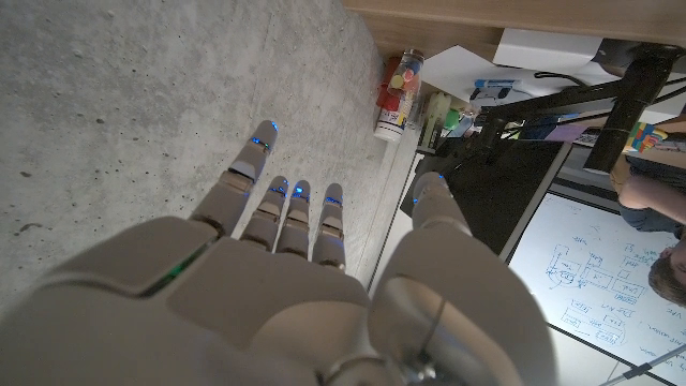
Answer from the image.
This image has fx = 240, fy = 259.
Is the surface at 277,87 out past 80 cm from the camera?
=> nope
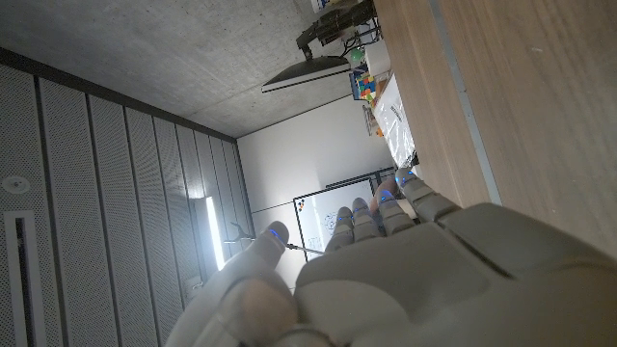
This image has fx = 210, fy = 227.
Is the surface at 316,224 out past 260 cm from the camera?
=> nope
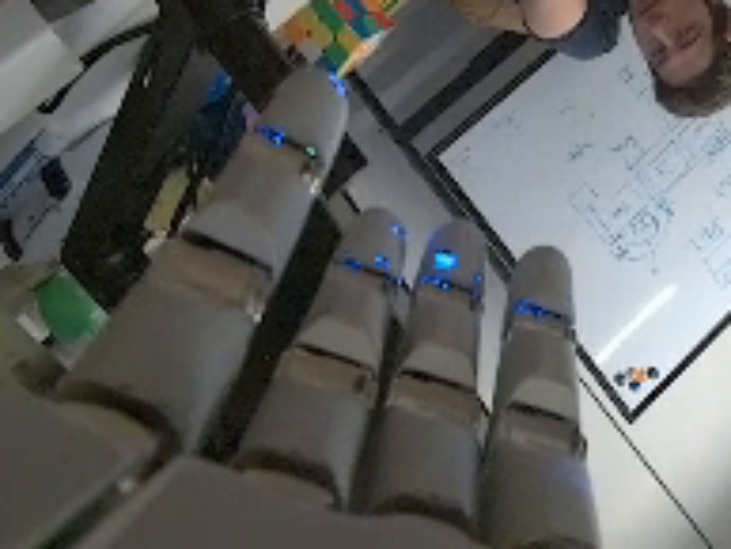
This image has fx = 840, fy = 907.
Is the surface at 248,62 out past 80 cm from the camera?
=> nope
